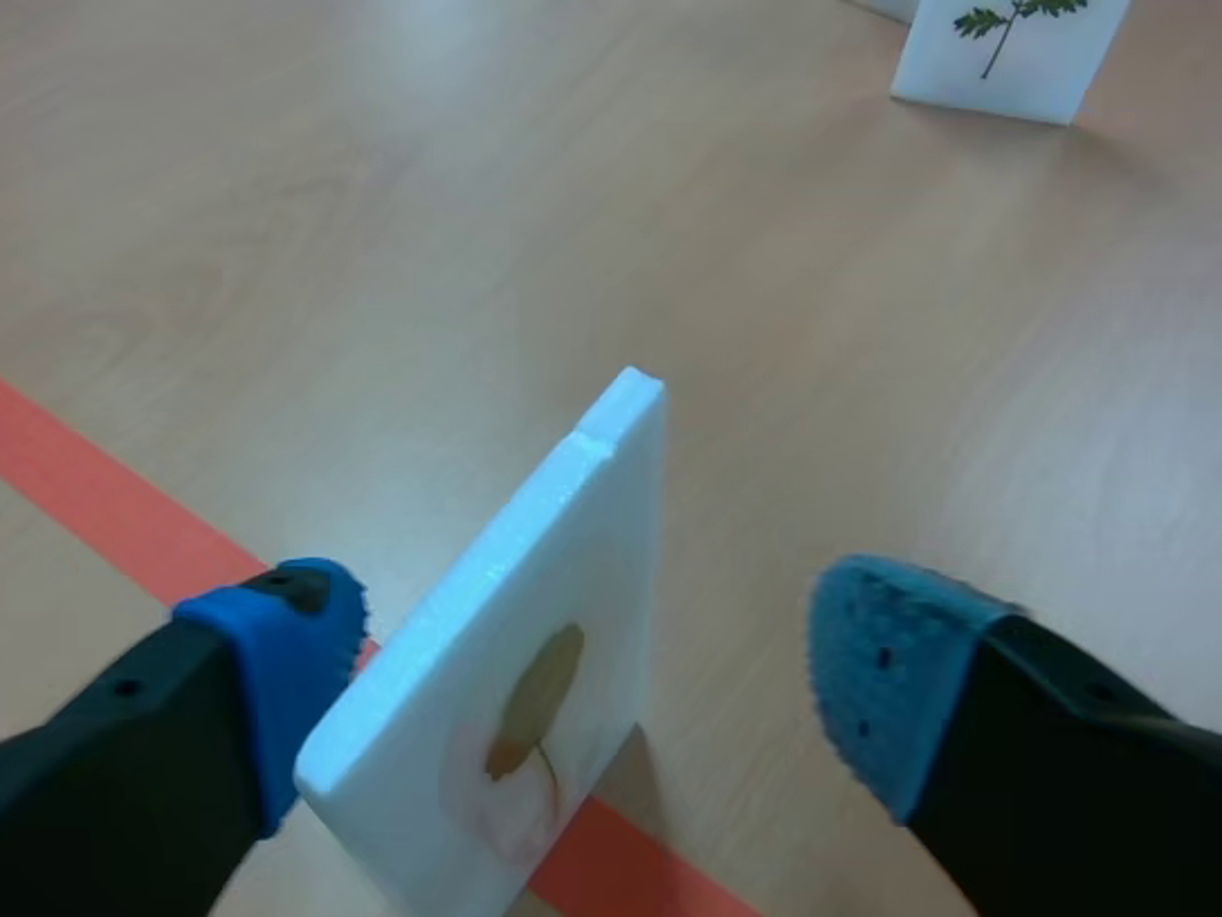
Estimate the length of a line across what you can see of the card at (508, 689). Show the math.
Real size ~ 5.4 cm
Edges: (370, 874), (659, 489)
Size in the image = sqrt((659 - 370)**2 + (874 - 489)**2) = 481 px
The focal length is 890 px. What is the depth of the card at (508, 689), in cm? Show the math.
Distance = focal length * real size / size in the image = 890 * 5.4 / 481 = 10.0 cm
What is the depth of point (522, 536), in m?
0.09
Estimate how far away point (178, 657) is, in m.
0.10
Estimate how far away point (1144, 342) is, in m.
0.21
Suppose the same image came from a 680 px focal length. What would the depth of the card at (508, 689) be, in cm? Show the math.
Distance = focal length * real size / size in the image = 680 * 5.4 / 481 = 7.6 cm
